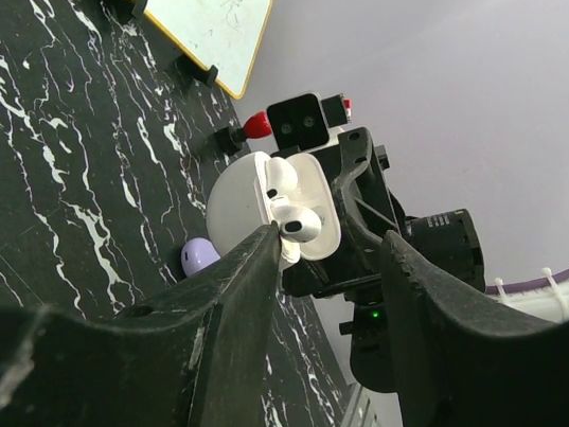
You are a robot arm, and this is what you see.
Q: Which way across the photo must the white earbud seen at (300, 223) be dragged so that it reaches the lilac earbud seen at (198, 252)? Answer right or left. Return JSON.
A: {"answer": "left"}
Q: In terms of width, is the white earbud seen at (300, 223) larger than 30 millimetres? Return JSON.
A: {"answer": false}
Q: If the lilac earbud seen at (198, 252) is the reference, is the white earbud seen at (300, 223) farther from the camera or closer? Return JSON.
A: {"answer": "closer"}
